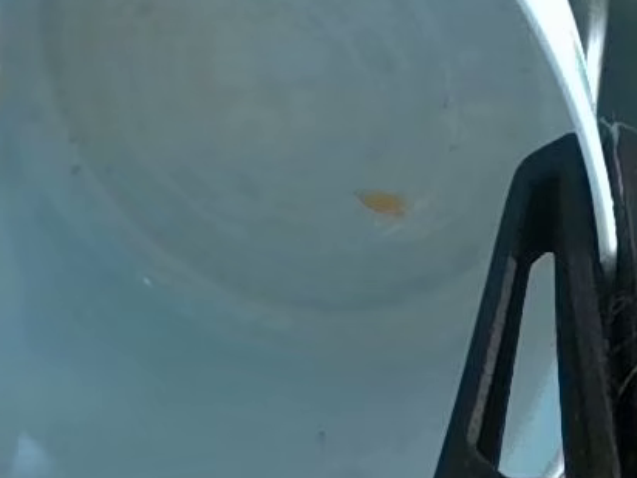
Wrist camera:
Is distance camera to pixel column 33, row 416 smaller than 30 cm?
yes
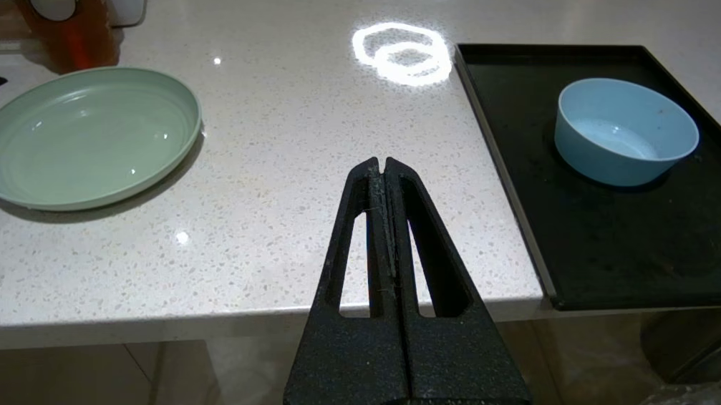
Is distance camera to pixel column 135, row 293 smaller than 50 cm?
yes
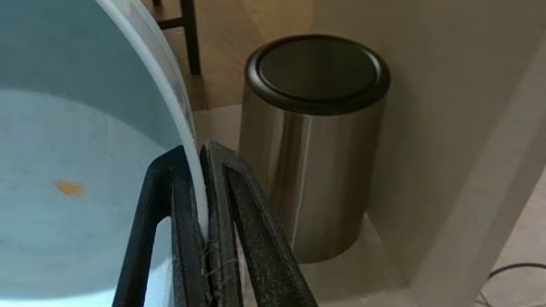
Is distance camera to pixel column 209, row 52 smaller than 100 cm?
no
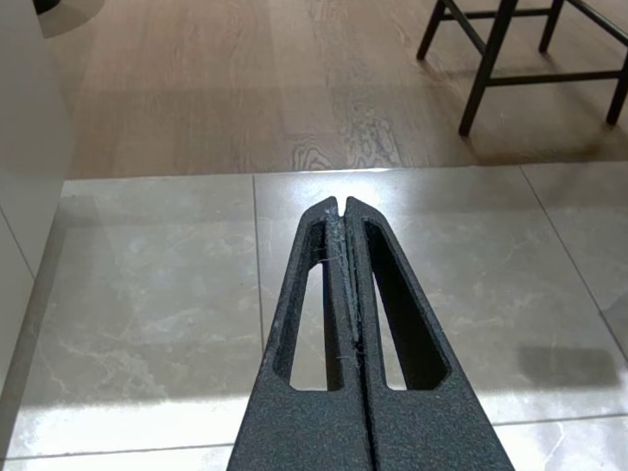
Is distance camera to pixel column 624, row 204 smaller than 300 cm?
yes
